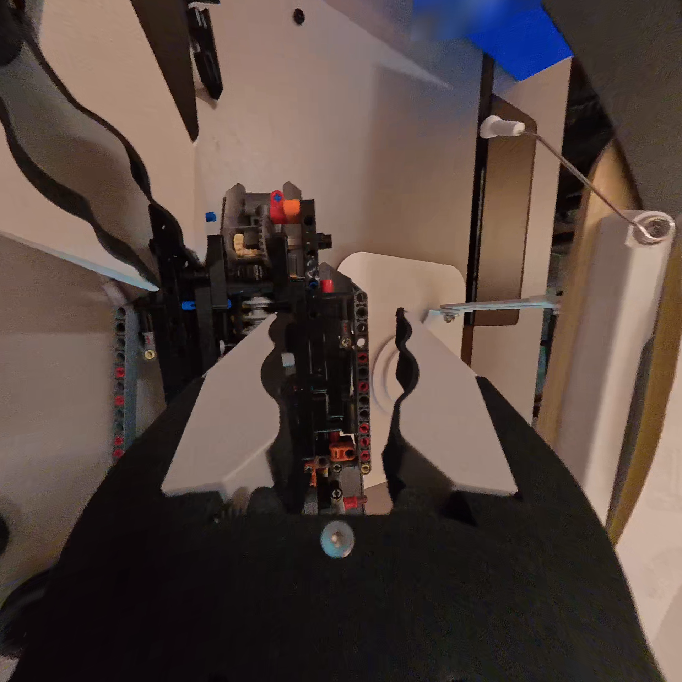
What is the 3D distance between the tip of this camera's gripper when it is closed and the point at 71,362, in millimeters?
159

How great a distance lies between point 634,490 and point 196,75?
0.31 meters

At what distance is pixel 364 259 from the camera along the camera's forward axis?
0.826 ft

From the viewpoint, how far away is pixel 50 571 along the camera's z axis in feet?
0.56

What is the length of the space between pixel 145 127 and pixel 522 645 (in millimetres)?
147

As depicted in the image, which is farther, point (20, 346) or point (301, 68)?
point (301, 68)

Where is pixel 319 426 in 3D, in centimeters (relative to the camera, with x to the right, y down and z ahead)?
(-1.1, 4.5, 14.8)

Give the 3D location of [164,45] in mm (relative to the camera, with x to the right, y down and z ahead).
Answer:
(-49, -82, 80)

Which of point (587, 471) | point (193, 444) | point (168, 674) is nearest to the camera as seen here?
point (168, 674)

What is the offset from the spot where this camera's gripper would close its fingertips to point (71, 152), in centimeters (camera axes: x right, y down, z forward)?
(-14.6, -8.7, 0.2)

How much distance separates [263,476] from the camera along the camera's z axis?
6.9 centimetres

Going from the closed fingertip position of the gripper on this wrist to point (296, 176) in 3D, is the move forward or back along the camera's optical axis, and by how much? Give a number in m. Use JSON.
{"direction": "forward", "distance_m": 0.064}

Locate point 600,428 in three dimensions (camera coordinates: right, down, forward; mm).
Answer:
(104, 35, 114)

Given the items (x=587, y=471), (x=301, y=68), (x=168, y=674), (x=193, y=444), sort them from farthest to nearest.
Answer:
(x=301, y=68), (x=587, y=471), (x=193, y=444), (x=168, y=674)

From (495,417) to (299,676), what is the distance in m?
0.07

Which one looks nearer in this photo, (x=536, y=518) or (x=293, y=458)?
(x=536, y=518)

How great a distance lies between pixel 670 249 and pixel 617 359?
46mm

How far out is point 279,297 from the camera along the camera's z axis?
0.15 m

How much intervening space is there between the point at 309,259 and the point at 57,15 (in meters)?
0.10

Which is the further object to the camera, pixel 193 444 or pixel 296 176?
pixel 296 176

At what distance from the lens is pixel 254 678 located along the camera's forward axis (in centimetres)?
3.6

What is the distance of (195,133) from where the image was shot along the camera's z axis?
0.324 ft

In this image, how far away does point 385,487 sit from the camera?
30.3 centimetres

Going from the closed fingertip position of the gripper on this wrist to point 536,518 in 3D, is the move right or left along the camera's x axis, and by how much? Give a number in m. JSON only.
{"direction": "right", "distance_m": 0.038}

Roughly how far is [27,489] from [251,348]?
0.18m

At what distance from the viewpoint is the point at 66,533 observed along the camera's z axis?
0.570 feet

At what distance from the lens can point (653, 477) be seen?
105mm
